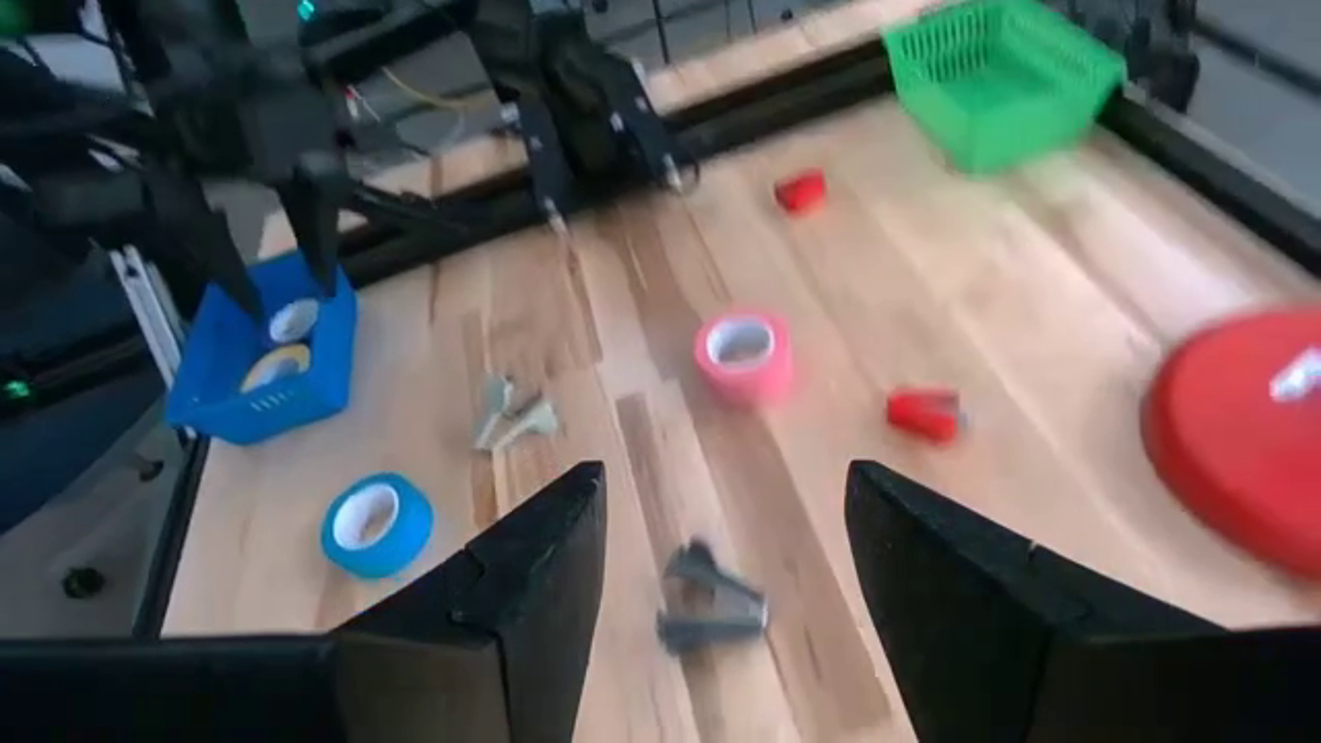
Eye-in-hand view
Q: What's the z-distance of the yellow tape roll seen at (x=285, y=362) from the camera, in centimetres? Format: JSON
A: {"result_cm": 51.9}
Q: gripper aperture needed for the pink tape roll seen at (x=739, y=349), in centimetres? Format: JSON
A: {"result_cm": 5.9}
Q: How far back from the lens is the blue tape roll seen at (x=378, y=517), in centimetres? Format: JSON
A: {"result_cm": 43.2}
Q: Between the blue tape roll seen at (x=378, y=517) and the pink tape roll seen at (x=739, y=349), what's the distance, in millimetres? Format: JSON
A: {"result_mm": 260}
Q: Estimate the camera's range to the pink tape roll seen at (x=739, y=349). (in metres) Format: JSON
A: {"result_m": 0.449}
